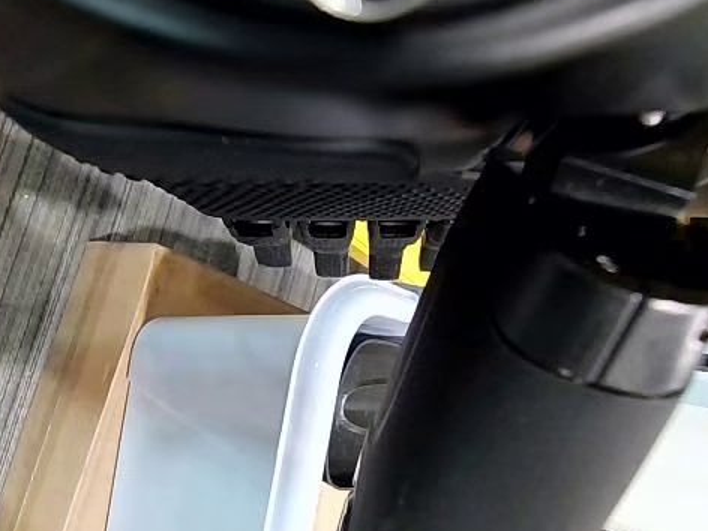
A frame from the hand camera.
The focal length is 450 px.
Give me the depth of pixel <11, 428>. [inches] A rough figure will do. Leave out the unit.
20
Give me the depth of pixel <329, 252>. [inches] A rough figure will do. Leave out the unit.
6
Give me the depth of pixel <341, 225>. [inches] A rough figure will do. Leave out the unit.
5
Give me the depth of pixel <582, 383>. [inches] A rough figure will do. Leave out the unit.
2
